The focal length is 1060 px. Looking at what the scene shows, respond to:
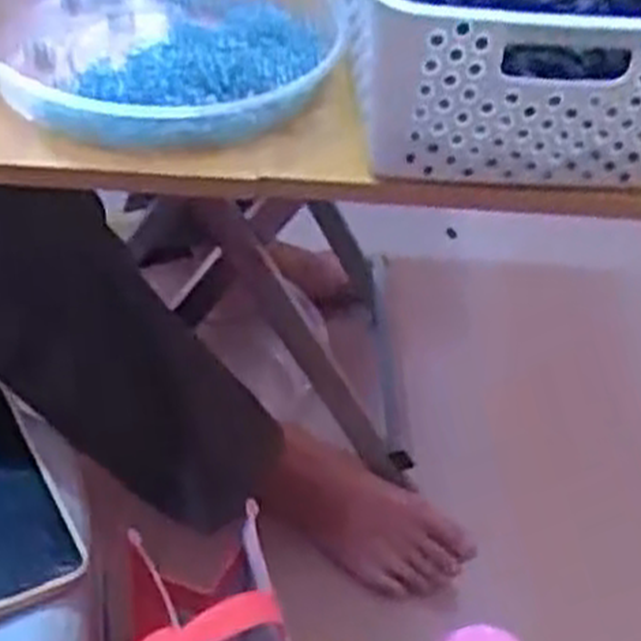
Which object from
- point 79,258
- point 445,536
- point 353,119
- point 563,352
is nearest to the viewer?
point 353,119

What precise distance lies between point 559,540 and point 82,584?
3.076 feet

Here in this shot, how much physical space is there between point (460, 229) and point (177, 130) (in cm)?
82.4

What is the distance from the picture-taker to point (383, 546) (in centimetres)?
96.4

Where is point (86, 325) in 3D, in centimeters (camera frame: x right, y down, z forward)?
(-17.9, 0.4, 80.9)

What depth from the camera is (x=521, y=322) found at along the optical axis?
1.349 m

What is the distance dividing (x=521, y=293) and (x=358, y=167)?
0.786 metres

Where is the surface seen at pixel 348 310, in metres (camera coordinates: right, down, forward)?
(0.031, -0.012, 1.189)

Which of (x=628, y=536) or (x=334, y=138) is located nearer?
(x=334, y=138)

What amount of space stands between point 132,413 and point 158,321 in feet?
0.304

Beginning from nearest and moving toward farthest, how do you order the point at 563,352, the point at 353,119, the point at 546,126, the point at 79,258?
the point at 546,126 → the point at 353,119 → the point at 79,258 → the point at 563,352

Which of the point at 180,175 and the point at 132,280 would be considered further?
the point at 132,280

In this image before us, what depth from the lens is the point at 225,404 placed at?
896 millimetres

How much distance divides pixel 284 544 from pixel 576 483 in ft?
1.954

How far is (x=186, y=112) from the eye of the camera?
1.850 ft

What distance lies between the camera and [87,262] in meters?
0.769

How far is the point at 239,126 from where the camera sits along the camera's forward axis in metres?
0.592

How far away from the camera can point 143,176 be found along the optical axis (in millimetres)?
579

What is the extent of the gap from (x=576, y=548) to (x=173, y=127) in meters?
1.027

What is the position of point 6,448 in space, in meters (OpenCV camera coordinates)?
(-0.200, 0.081, 0.674)

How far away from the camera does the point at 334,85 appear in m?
0.618

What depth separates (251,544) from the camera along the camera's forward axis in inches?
25.85

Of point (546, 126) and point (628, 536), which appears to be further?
point (628, 536)
